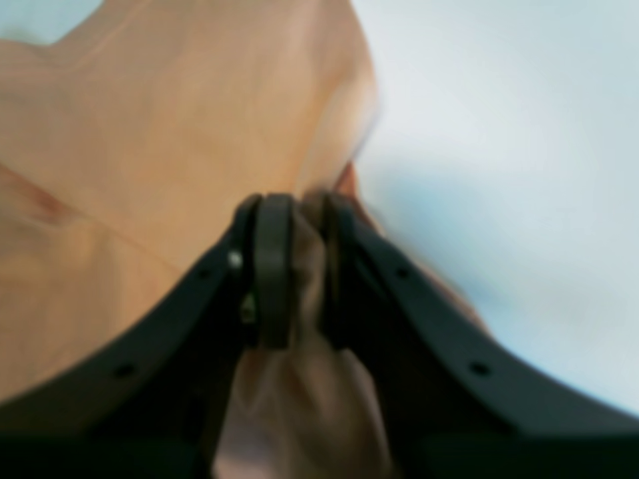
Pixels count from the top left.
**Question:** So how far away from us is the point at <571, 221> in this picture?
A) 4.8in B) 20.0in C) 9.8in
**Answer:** A

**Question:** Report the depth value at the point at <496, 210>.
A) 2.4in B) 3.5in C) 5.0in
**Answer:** C

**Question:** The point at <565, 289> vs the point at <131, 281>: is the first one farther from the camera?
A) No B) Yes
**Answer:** A

